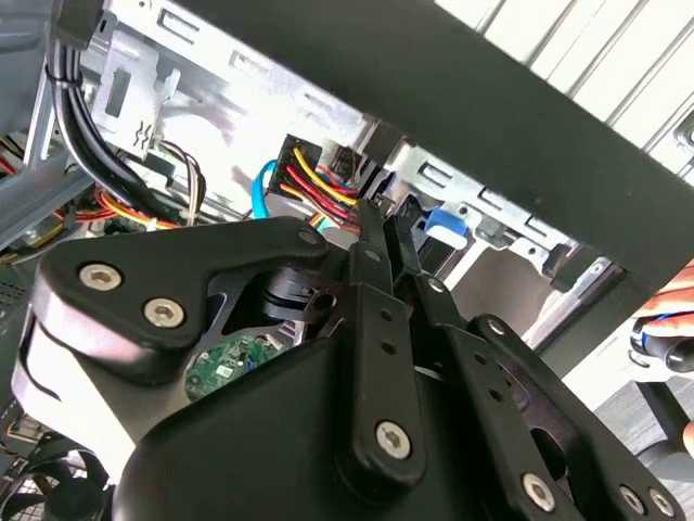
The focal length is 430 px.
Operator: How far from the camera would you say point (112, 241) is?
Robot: Its depth is about 7.9 centimetres.
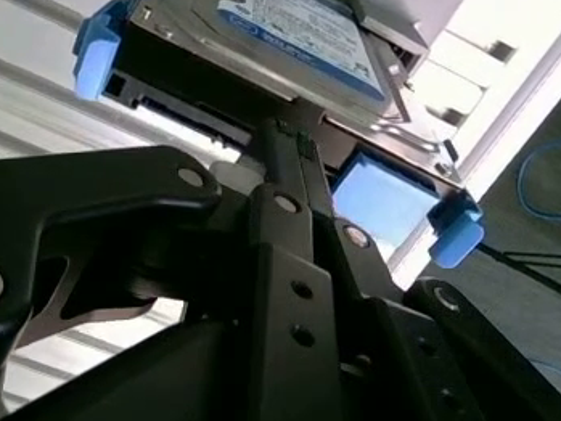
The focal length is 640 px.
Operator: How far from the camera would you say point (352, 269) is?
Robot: Its depth is about 11.5 centimetres.
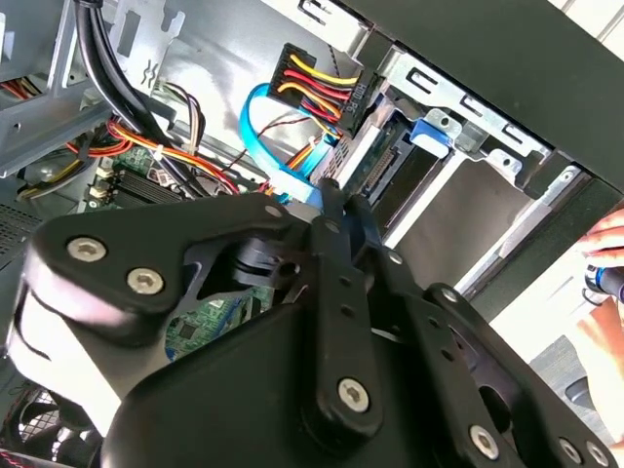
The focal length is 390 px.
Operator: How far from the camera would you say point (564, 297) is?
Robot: Its depth is about 41.6 centimetres.
